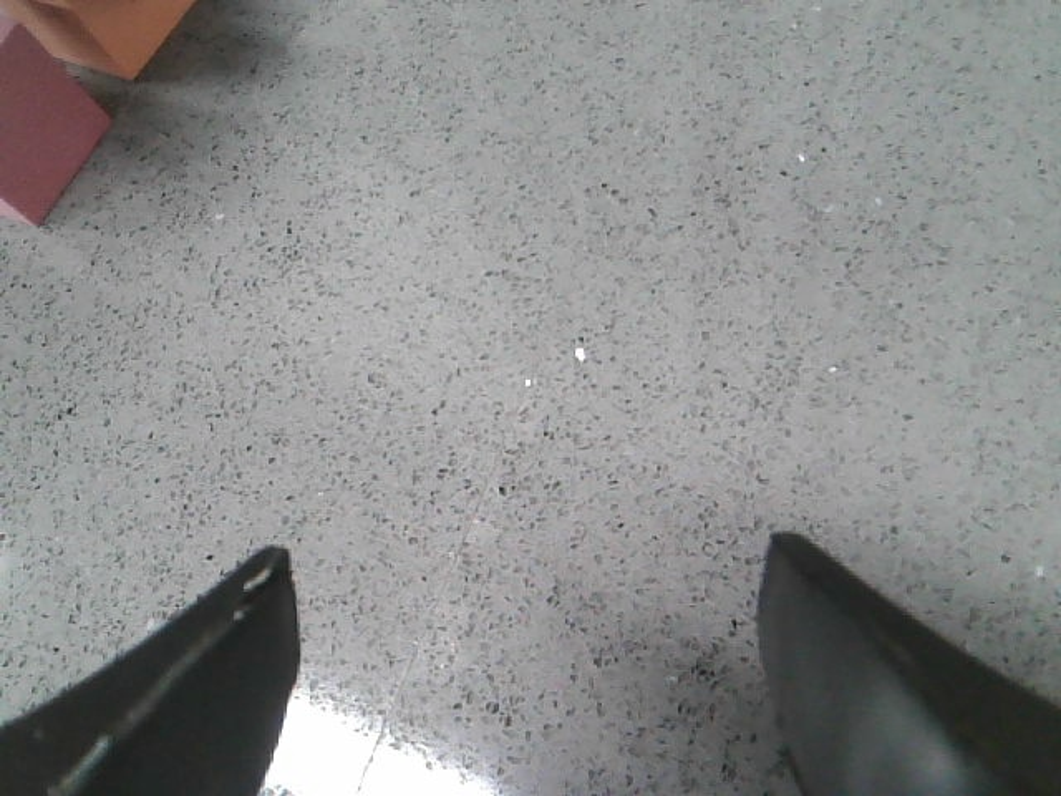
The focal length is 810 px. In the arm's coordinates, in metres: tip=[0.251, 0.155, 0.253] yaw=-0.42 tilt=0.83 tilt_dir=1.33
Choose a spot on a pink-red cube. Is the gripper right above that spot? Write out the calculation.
Pink-red cube: at (43, 135)
Spot straight below the gripper: (641, 695)
Offset right in the image ≈ -0.227 m
Offset up in the image ≈ 0.223 m
Image right, in the arm's axes = (cos(yaw), sin(yaw)) = (cos(-0.42), sin(-0.42)) = (0.913, -0.408)
Image up, in the arm's axes = (-sin(yaw), cos(yaw)) = (0.408, 0.913)
Move = offset right × image right + offset up × image up = -0.227 × (0.913, -0.408) + 0.223 × (0.408, 0.913) = (-0.116, 0.296) m
New position = tip + move = (0.251, 0.155) + (-0.116, 0.296) = (0.135, 0.451) m
Distance to move = √((-0.116)² + 0.296²) = 0.318 m
Lined up (within 0.02 m)? 0.318 ≥ 0.02, so no
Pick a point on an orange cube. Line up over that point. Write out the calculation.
Orange cube: at (110, 29)
Spot straight below the gripper: (641, 695)
Offset right in the image ≈ -0.205 m
Offset up in the image ≈ 0.275 m
Image right, in the arm's axes = (cos(yaw), sin(yaw)) = (cos(-0.42), sin(-0.42)) = (0.913, -0.408)
Image up, in the arm's axes = (-sin(yaw), cos(yaw)) = (0.408, 0.913)
Move = offset right × image right + offset up × image up = -0.205 × (0.913, -0.408) + 0.275 × (0.408, 0.913) = (-0.075, 0.335) m
New position = tip + move = (0.251, 0.155) + (-0.075, 0.335) = (0.176, 0.490) m
Distance to move = √((-0.075)² + 0.335²) = 0.343 m
Lined up before the move (within 0.02 m)? 0.343 ≥ 0.02, so no
